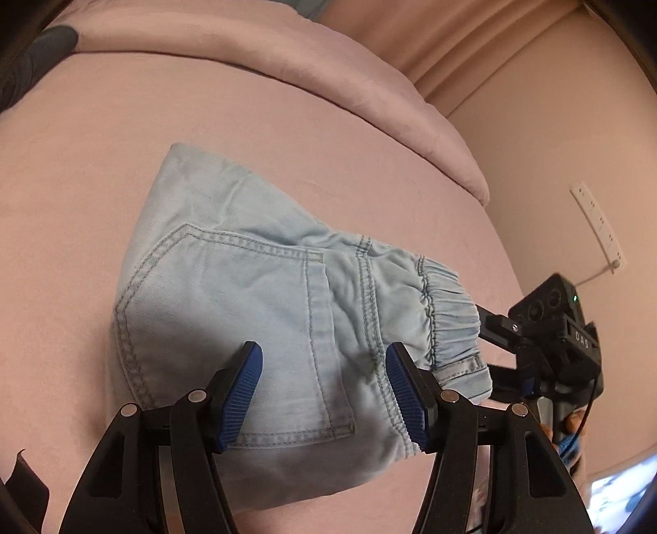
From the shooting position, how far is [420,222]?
388mm

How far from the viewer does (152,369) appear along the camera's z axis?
11.0cm

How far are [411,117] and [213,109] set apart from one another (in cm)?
45.9

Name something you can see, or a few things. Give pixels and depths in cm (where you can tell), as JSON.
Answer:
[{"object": "puffy stretchy waistband", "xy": [448, 316]}, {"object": "thick pink quilt", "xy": [288, 62], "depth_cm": 34.8}, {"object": "pink bed sheet", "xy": [82, 185]}]

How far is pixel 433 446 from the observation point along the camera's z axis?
63 millimetres

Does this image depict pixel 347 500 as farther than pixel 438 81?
No

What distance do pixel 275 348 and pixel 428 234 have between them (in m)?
0.328

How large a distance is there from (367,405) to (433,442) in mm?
84

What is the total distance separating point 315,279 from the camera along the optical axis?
16.8 centimetres

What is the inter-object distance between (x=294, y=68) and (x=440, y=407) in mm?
538

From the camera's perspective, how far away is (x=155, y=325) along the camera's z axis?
0.376ft

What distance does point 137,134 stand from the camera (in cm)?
16.8

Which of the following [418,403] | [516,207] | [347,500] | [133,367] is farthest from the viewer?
[516,207]

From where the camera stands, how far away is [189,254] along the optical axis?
13.7cm

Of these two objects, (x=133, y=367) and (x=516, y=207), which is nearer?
(x=133, y=367)

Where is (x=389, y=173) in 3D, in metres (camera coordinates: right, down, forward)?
(0.103, -0.184, 0.412)

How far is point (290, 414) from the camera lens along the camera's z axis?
0.415 feet

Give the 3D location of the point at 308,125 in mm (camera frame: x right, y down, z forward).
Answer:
(-32, -236, 344)
